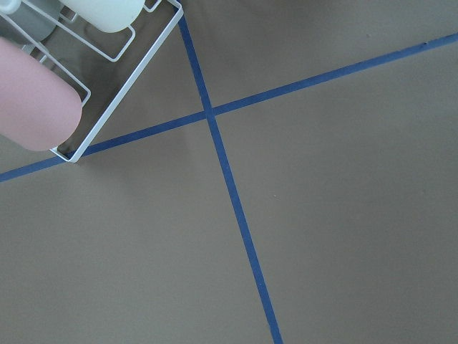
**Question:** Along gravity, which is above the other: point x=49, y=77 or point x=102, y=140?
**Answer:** Point x=49, y=77.

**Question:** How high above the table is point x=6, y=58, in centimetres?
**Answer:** 14.7 cm.

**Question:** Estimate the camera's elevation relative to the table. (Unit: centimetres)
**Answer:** 41.8 cm.

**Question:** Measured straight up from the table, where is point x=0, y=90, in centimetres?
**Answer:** 14.3 cm.

